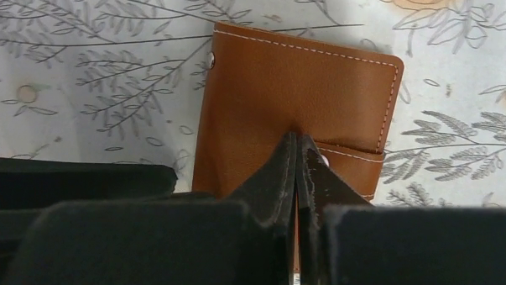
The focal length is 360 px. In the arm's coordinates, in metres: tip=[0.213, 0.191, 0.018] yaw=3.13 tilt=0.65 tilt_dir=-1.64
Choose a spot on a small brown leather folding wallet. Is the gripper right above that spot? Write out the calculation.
Small brown leather folding wallet: pixel (289, 83)
Where the gripper would land: (296, 129)
Gap right in the picture ≈ -0.002 m
Gap up in the picture ≈ 0.024 m
Picture right, in the arm's axes = (cos(yaw), sin(yaw)) = (cos(3.13), sin(3.13)) = (-1.000, 0.012)
Picture up, in the arm's axes = (-sin(yaw), cos(yaw)) = (-0.012, -1.000)
Move = gap right × picture right + gap up × picture up = -0.002 × (-1.000, 0.012) + 0.024 × (-0.012, -1.000) = (0.002, -0.024) m
New position = tip + move = (0.213, 0.191) + (0.002, -0.024) = (0.215, 0.167) m
Distance to move = √(0.002² + (-0.024)²) = 0.024 m
Lined up (within 0.02 m)? 0.024 ≥ 0.02, so no
